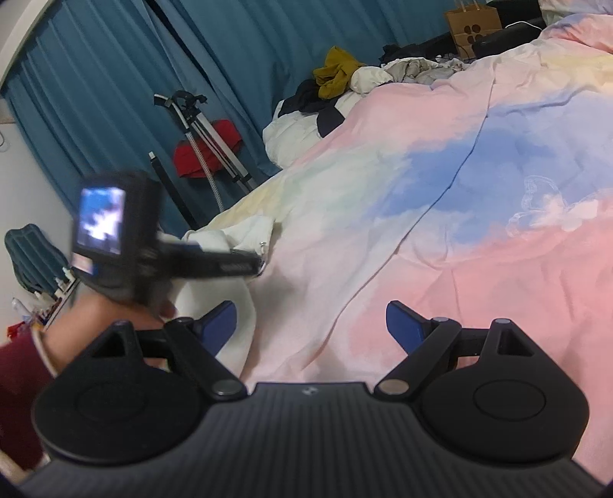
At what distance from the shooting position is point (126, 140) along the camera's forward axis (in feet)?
4.150

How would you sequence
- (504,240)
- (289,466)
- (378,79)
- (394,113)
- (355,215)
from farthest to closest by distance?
(378,79) > (394,113) > (355,215) > (504,240) > (289,466)

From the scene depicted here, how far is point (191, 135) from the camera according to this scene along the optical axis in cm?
115.6

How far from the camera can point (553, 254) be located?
15.5 cm

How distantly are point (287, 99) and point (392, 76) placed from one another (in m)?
0.520

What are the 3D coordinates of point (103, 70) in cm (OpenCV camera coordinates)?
(-114.2, -92.0, 102.2)

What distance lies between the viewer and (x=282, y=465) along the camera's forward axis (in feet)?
0.127

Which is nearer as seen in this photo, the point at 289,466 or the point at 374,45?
the point at 289,466

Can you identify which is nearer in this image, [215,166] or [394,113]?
[394,113]

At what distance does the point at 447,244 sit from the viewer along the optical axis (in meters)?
0.212

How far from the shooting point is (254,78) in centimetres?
117.5

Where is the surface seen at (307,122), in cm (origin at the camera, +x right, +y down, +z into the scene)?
(-1.7, -44.2, 100.8)

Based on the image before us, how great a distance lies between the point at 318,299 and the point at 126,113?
157.5cm

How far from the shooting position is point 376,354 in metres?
0.175

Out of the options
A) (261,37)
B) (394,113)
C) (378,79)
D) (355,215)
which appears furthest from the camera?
(261,37)

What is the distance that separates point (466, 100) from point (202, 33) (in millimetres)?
1295

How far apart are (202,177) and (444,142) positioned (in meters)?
1.279

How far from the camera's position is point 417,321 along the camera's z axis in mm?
100

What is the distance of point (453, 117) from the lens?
335mm

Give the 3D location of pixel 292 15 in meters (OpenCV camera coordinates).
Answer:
(-0.092, -1.035, 1.010)

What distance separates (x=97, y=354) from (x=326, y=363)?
164 mm

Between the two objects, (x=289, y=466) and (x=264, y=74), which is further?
(x=264, y=74)

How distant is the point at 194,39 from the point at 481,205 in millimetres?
1461
